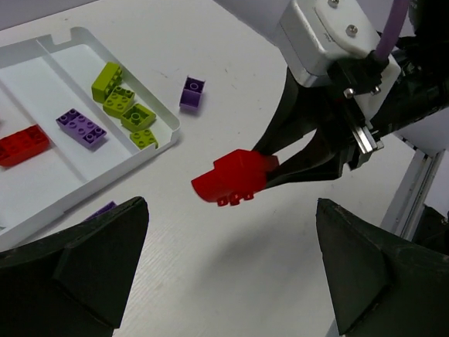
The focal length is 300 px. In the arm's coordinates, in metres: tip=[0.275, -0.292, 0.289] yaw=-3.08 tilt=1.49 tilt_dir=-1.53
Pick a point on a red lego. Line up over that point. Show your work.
Red lego: pixel (23, 144)
Spot straight below the gripper: (172, 306)
Gap right in the picture ≈ -0.220 m
Gap up in the picture ≈ 0.177 m
Picture right, in the arm's axes = (cos(yaw), sin(yaw)) = (cos(-3.08), sin(-3.08)) = (-0.998, -0.062)
Picture up, in the arm's axes = (-sin(yaw), cos(yaw)) = (0.062, -0.998)
Move = gap right * picture right + gap up * picture up = -0.220 * (-0.998, -0.062) + 0.177 * (0.062, -0.998) = (0.231, -0.163) m
Target = tip + move = (0.275, -0.292) + (0.231, -0.163) = (0.506, -0.455) m
Length of the move = sqrt(0.231^2 + (-0.163)^2) = 0.283 m
Lined up to begin with (within 0.02 m)? 0.283 >= 0.02, so no
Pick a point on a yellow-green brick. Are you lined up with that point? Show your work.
Yellow-green brick: pixel (109, 78)
Spot straight below the gripper: (172, 306)
Gap right in the picture ≈ -0.146 m
Gap up in the picture ≈ 0.317 m
Picture right, in the arm's axes = (cos(yaw), sin(yaw)) = (cos(-3.08), sin(-3.08)) = (-0.998, -0.062)
Picture up, in the arm's axes = (-sin(yaw), cos(yaw)) = (0.062, -0.998)
Move = gap right * picture right + gap up * picture up = -0.146 * (-0.998, -0.062) + 0.317 * (0.062, -0.998) = (0.165, -0.307) m
Target = tip + move = (0.275, -0.292) + (0.165, -0.307) = (0.440, -0.599) m
Length of the move = sqrt(0.165^2 + (-0.307)^2) = 0.349 m
Lined up (within 0.02 m)? 0.349 >= 0.02, so no
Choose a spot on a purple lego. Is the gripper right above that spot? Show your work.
Purple lego: pixel (73, 123)
Spot straight below the gripper: (172, 306)
Gap right in the picture ≈ -0.173 m
Gap up in the picture ≈ 0.225 m
Picture right, in the arm's axes = (cos(yaw), sin(yaw)) = (cos(-3.08), sin(-3.08)) = (-0.998, -0.062)
Picture up, in the arm's axes = (-sin(yaw), cos(yaw)) = (0.062, -0.998)
Move = gap right * picture right + gap up * picture up = -0.173 * (-0.998, -0.062) + 0.225 * (0.062, -0.998) = (0.187, -0.214) m
Target = tip + move = (0.275, -0.292) + (0.187, -0.214) = (0.462, -0.506) m
Length of the move = sqrt(0.187^2 + (-0.214)^2) = 0.284 m
Lined up (within 0.02 m)? 0.284 >= 0.02, so no
